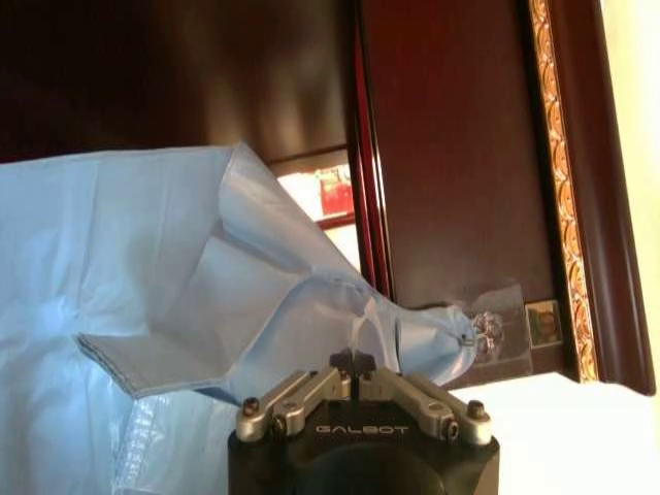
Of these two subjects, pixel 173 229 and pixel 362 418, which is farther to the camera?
pixel 173 229

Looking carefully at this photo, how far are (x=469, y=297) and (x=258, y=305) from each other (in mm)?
158

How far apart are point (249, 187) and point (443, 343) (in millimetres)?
171

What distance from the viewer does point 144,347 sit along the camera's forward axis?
0.20 metres

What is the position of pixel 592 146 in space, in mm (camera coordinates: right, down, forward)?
(181, -55, 234)

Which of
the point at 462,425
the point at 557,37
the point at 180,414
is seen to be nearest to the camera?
the point at 462,425

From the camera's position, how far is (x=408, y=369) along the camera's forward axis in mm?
239

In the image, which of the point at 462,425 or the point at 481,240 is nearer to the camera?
the point at 462,425

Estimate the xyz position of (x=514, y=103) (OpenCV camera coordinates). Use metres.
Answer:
(0.139, -0.086, 0.261)

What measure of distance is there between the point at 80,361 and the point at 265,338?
136mm

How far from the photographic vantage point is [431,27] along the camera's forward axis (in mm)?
267

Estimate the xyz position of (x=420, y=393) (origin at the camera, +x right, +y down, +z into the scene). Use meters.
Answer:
(0.038, 0.048, 0.150)

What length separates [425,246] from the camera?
259mm

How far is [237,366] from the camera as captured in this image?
0.716 feet

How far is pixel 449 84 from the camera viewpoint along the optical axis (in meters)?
0.26

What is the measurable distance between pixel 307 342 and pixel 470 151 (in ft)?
0.54

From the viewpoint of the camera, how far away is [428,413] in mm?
133

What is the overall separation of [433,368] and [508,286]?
0.08 meters

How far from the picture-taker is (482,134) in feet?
0.85

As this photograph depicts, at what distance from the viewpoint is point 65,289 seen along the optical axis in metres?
0.25

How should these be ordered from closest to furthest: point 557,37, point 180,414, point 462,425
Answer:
point 462,425
point 180,414
point 557,37

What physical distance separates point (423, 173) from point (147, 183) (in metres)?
0.22

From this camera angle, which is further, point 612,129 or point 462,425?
point 612,129
